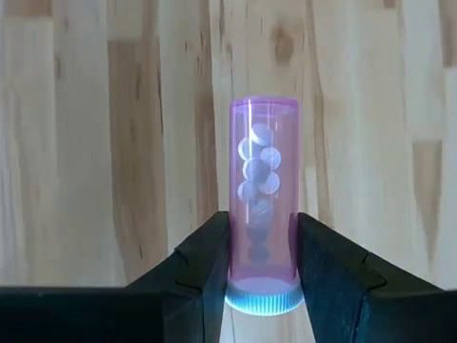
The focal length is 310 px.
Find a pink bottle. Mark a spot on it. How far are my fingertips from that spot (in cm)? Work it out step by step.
Where the fingertips would meet: at (266, 227), depth ≈ 11.0 cm
Pink bottle: at (265, 290), depth ≈ 9.4 cm
Ahead = object depth - fingertip depth = 9.4 - 11.0 = -1.6 cm
Right of the fingertips ≈ -0.2 cm
Down from the fingertips ≈ 1.6 cm
Distance = √(ahead² + right² + down²) = √((-1.6)² + (-0.2)² + 1.6²) = 2.3 cm
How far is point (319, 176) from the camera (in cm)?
27.8
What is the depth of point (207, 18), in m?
0.271
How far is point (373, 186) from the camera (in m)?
0.284
